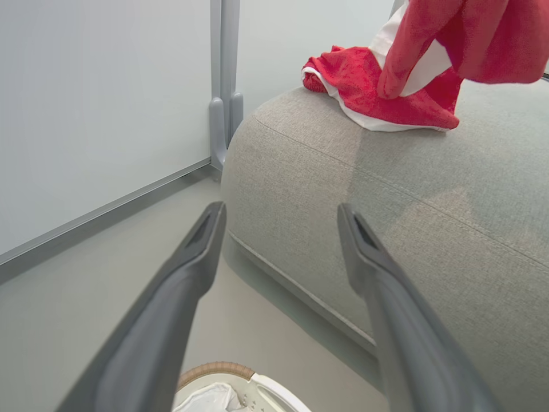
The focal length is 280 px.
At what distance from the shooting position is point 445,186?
30.0cm

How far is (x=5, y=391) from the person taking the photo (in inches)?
14.51

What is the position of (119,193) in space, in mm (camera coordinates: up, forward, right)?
(28, 579, -326)

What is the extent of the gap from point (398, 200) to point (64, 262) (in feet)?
1.984

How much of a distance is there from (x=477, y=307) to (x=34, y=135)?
24.51 inches

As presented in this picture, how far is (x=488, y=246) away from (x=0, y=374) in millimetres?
655

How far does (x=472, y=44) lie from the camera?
0.719 feet

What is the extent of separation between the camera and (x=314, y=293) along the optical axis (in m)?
0.424

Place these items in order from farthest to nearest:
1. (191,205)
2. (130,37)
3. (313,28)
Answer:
1. (313,28)
2. (191,205)
3. (130,37)

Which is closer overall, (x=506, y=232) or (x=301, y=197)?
(x=506, y=232)

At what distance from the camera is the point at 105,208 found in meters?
0.568

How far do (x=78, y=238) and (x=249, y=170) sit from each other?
1.427ft

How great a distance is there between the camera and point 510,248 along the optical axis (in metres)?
0.264

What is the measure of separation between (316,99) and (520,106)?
0.386 metres

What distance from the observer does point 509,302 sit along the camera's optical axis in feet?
0.865

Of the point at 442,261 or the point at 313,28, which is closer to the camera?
the point at 442,261

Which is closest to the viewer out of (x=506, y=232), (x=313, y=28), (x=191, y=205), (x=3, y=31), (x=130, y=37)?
(x=506, y=232)

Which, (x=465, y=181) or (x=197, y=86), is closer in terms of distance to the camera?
(x=465, y=181)

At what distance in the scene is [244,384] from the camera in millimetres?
316

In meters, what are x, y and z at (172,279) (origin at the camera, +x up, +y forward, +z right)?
(-0.019, 0.071, -0.026)

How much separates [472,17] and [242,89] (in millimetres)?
587

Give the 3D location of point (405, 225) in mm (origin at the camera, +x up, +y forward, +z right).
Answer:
(-21, 300, 142)

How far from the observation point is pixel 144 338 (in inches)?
2.28
